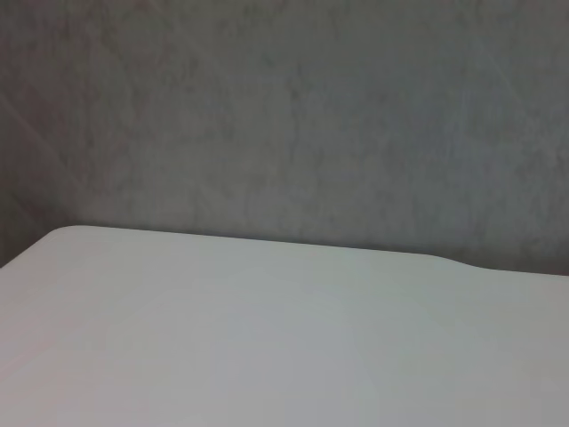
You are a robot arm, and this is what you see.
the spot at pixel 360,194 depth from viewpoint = 566 millimeters
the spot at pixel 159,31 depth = 521 millimeters
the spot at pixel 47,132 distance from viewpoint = 562 millimeters
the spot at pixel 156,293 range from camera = 449 millimeters
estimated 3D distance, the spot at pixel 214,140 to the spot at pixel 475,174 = 266 millimeters
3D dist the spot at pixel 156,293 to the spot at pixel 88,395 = 133 millimeters
